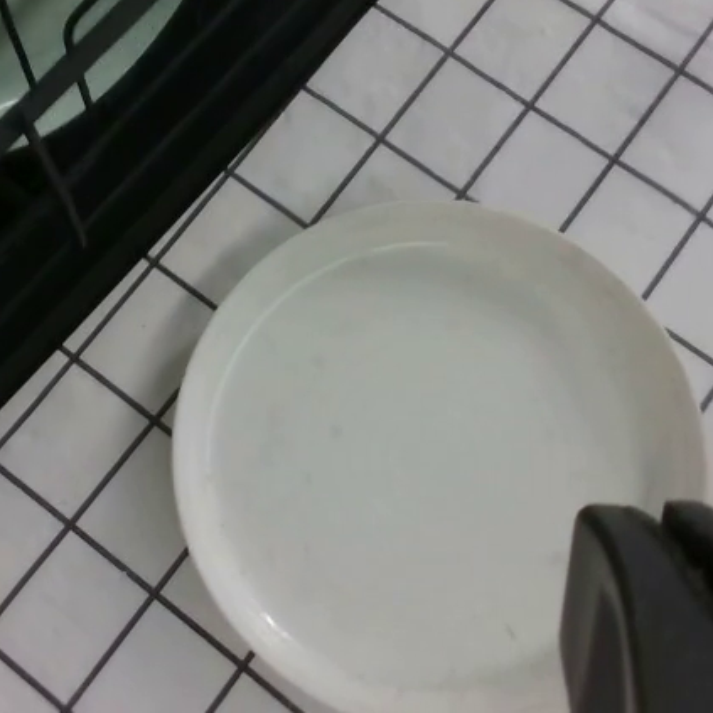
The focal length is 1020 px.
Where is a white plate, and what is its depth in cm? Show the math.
Position in the image: (428, 380)
Opposite edges: (286, 677), (563, 238)
Apparent size = √((563 − 286)² + (677 − 238)²) = 519 px
Physical size ≈ 19.6 cm
Distance from the camera = focal length × physical size ÷ apparent size = 1020 × 19.6 ÷ 519 = 38.5 cm
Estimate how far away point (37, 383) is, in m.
0.387
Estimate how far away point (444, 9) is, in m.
0.439
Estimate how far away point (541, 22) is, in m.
0.438
